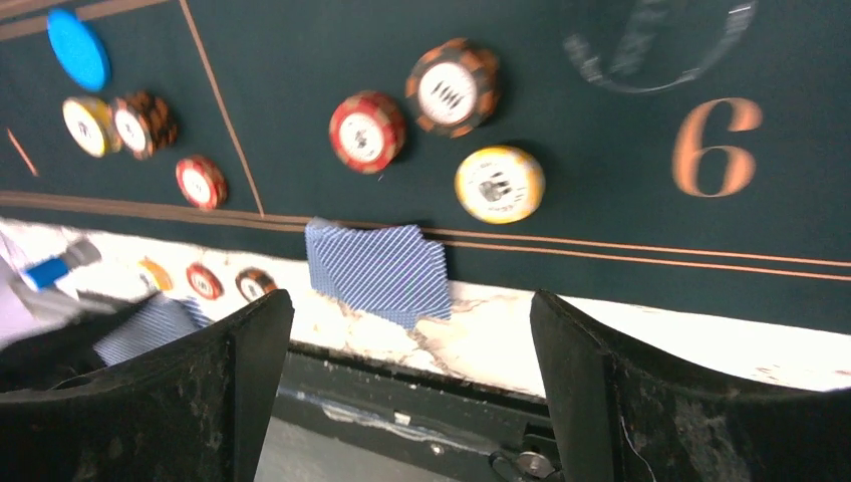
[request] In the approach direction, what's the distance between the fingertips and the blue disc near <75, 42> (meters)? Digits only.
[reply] 0.225
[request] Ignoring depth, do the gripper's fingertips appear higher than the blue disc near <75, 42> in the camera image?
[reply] no
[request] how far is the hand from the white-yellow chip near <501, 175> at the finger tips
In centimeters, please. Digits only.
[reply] 9.0
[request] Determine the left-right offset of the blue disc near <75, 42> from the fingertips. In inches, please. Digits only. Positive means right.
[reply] -9.6
